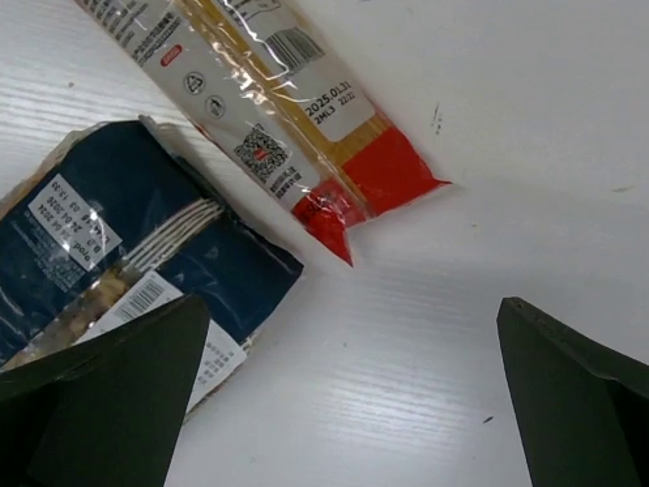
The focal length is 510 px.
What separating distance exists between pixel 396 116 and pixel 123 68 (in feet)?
0.481

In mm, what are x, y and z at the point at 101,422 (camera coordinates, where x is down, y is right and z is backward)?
(33, -41, -98)

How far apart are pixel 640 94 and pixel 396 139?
0.507ft

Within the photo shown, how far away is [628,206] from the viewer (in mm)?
291

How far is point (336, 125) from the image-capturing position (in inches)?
9.57

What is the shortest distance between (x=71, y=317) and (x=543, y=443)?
20.0cm

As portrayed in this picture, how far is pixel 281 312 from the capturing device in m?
0.296

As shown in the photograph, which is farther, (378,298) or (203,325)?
(378,298)

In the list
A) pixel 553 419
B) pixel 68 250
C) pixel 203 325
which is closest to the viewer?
pixel 553 419

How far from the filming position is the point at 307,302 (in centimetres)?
29.5

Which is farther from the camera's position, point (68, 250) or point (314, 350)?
point (314, 350)

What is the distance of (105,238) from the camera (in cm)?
23.0

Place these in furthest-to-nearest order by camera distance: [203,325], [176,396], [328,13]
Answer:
1. [328,13]
2. [203,325]
3. [176,396]

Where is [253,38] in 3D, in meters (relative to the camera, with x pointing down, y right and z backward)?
(-0.095, -0.032, -0.239)

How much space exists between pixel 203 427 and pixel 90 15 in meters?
0.227

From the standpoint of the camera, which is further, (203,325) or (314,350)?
(314,350)

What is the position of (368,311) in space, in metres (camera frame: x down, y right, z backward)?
(0.039, 0.026, -0.297)

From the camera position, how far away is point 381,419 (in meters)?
0.306

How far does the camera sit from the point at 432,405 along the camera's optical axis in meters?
0.305

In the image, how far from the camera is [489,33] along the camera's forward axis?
277mm

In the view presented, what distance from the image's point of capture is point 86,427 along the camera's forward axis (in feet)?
0.304

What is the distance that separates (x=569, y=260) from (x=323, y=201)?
15.9 centimetres

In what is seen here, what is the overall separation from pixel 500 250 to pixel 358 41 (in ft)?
0.469
